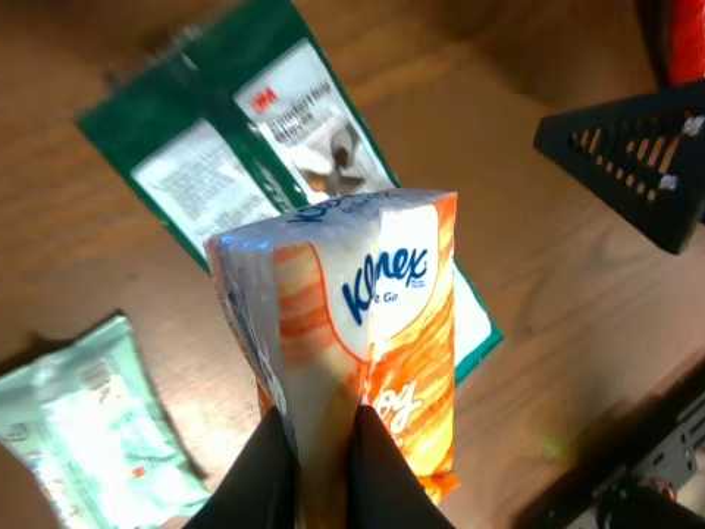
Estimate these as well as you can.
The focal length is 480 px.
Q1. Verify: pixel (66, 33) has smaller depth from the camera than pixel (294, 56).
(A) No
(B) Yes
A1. B

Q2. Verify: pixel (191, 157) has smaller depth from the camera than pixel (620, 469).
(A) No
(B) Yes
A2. B

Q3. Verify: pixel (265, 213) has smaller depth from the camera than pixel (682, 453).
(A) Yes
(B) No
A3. A

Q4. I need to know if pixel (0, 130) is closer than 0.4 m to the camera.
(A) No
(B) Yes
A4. B

